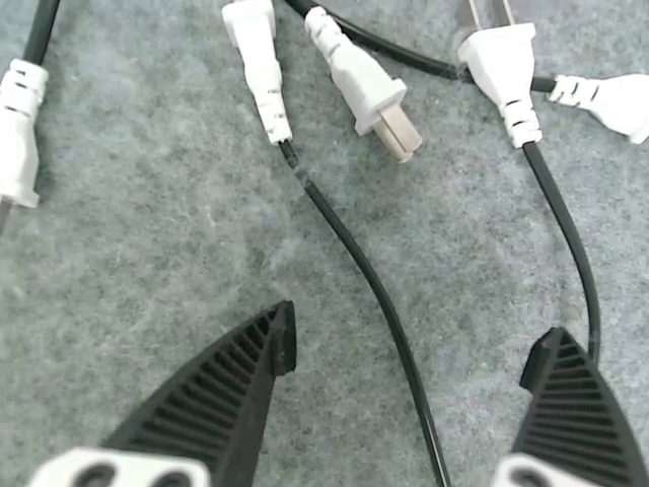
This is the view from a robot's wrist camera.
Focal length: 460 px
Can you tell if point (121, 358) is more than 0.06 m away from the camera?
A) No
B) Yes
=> B)
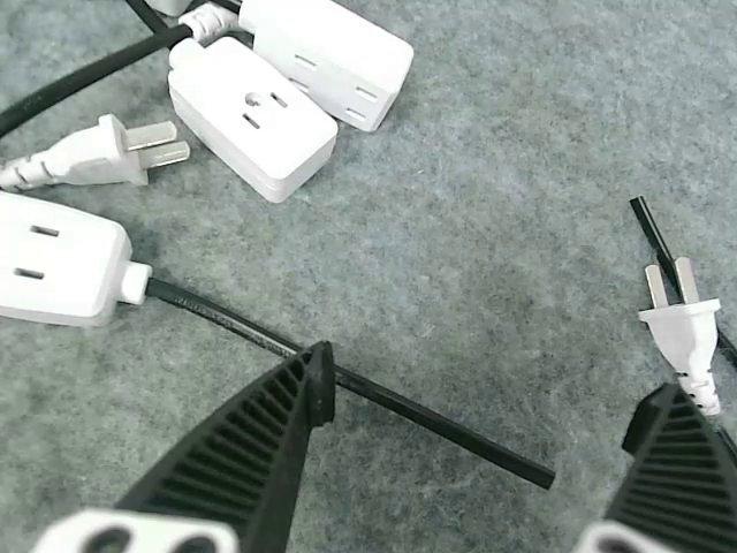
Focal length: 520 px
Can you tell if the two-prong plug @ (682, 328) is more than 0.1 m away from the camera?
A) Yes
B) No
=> A)
